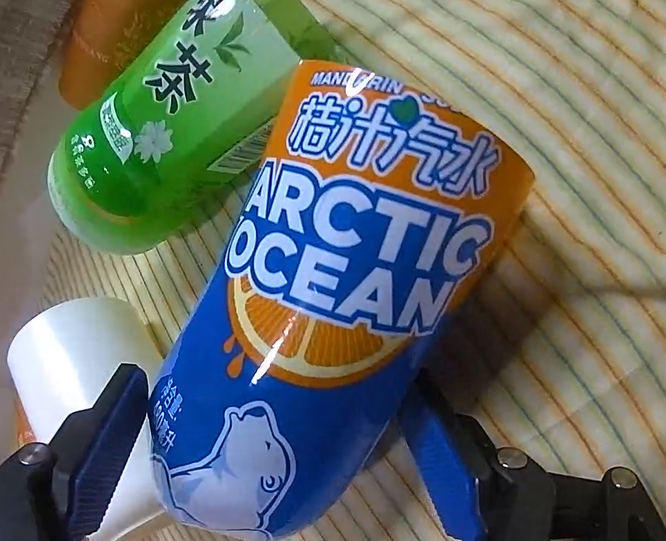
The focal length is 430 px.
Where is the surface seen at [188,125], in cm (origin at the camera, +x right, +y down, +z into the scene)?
(-4.1, -4.2, 11.3)

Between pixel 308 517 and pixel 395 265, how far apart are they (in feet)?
0.23

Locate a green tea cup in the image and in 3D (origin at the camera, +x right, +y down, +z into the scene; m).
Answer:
[181,123], at (-0.043, -0.043, 0.113)

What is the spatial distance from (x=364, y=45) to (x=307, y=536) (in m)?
0.19

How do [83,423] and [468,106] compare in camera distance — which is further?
[468,106]

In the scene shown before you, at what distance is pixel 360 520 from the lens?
5.43 inches

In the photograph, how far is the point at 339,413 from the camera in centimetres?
8.8

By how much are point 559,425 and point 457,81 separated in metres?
0.11

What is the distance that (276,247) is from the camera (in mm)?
85

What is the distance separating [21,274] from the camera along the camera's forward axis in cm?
25.9

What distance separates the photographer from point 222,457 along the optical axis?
0.09 m

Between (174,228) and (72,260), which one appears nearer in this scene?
(174,228)

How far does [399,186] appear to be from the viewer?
75 mm

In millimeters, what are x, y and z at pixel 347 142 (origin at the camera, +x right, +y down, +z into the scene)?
(3, -24, 77)

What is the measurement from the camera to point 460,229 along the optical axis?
0.259 feet

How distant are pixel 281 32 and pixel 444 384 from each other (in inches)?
4.36

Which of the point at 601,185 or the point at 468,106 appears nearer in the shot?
the point at 601,185

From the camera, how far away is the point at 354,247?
7.9cm
